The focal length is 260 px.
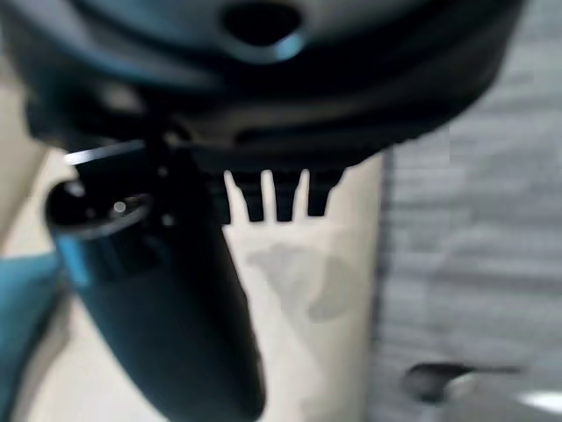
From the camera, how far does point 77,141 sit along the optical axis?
0.178 ft

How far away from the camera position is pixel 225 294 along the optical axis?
67mm

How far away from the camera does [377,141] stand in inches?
2.74

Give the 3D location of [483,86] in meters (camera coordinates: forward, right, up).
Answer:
(0.062, 0.048, 0.031)

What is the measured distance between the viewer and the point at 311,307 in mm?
270

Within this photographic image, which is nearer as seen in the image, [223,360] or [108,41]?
[108,41]

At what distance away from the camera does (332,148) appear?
70 mm

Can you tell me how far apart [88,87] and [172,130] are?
1.5cm

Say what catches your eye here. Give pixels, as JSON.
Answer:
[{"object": "blue cushion", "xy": [22, 325]}]

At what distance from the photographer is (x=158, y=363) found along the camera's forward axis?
6.4 centimetres

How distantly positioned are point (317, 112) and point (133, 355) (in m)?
0.069

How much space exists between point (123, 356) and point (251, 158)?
0.191 ft

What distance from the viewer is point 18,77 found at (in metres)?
0.050

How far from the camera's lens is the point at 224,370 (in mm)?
69

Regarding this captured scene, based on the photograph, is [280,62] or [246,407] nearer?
[280,62]

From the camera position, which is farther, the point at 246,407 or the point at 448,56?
the point at 246,407

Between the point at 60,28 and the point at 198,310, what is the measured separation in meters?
0.057

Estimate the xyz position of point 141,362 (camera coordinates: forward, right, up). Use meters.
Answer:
(0.063, -0.033, -0.034)
